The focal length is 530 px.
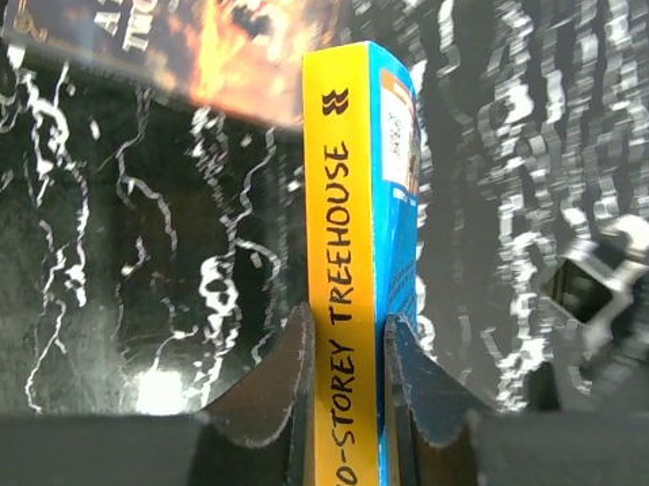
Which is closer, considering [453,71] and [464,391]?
[464,391]

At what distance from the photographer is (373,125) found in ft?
0.43

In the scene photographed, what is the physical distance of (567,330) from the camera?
0.55 m

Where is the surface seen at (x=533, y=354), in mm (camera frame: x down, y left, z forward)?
(115, -217, 529)

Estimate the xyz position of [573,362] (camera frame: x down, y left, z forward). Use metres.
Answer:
(0.130, -0.272, 0.552)

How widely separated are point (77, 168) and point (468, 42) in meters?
0.36

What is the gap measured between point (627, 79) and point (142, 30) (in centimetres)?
53.3

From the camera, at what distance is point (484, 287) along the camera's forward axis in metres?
0.50

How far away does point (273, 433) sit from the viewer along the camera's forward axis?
0.215 ft

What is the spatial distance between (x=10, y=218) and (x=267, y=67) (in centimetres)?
19.7

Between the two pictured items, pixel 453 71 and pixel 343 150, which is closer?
pixel 343 150

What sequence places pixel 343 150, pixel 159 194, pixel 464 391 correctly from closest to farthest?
pixel 464 391, pixel 343 150, pixel 159 194

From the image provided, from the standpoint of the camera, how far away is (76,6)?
34.2 cm

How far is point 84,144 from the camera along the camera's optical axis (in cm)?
36.0

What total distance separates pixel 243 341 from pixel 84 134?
0.590 ft

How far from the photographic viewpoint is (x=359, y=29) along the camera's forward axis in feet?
1.46

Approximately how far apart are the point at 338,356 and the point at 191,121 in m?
0.29

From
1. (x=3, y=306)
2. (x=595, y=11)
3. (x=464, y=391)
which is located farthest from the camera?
(x=595, y=11)

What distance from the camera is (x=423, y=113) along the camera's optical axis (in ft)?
1.55

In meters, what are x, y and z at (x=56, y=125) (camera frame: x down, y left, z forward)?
(-0.076, 0.172, 0.353)

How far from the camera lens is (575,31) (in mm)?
557

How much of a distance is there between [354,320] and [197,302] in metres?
0.28

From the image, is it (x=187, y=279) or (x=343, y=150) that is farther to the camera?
(x=187, y=279)
